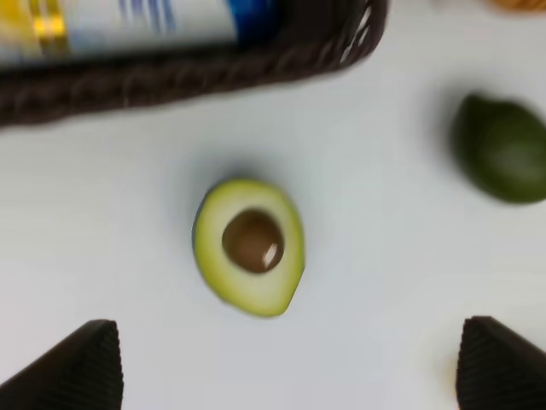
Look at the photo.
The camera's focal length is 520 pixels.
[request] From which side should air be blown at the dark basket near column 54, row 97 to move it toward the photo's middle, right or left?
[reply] left
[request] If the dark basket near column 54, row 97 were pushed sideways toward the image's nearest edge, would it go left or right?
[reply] left
